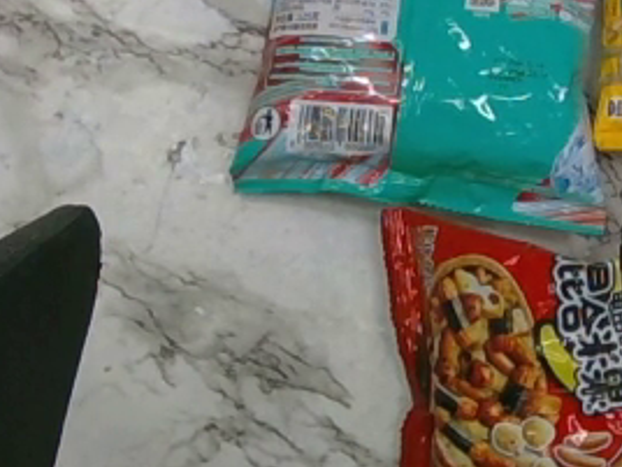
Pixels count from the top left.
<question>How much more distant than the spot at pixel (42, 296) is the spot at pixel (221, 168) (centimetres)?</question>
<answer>21.4 centimetres.</answer>
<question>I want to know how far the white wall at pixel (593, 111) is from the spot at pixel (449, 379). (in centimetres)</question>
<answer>No white wall in this image.</answer>
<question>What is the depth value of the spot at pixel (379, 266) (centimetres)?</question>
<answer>33.9 centimetres.</answer>
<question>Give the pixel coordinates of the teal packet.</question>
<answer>(444, 1)</answer>
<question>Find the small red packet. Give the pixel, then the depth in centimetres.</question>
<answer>(525, 372), 28.5 centimetres</answer>
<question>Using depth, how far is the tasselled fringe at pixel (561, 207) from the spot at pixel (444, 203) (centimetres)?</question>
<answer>Not in this picture.</answer>
